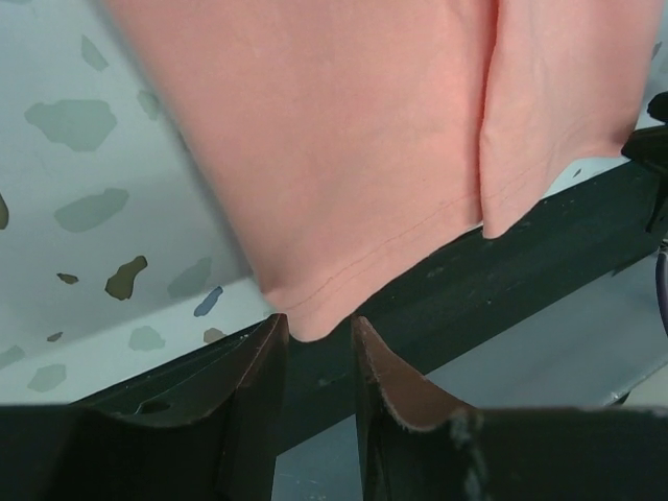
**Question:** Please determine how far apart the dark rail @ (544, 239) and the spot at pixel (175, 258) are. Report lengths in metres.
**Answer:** From the dark rail @ (544, 239) to the spot at pixel (175, 258) it is 0.23 m.

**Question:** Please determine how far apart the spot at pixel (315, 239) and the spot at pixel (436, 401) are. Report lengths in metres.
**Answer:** From the spot at pixel (315, 239) to the spot at pixel (436, 401) it is 0.10 m.

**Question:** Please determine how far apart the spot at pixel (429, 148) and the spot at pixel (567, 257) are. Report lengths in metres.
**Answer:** From the spot at pixel (429, 148) to the spot at pixel (567, 257) it is 0.18 m.

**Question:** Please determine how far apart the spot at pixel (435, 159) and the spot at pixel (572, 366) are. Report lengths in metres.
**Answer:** From the spot at pixel (435, 159) to the spot at pixel (572, 366) it is 0.39 m.

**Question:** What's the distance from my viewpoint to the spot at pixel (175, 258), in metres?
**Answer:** From the lens, the spot at pixel (175, 258) is about 0.15 m away.

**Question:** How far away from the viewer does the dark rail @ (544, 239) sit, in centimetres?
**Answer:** The range from the camera to the dark rail @ (544, 239) is 27 cm.

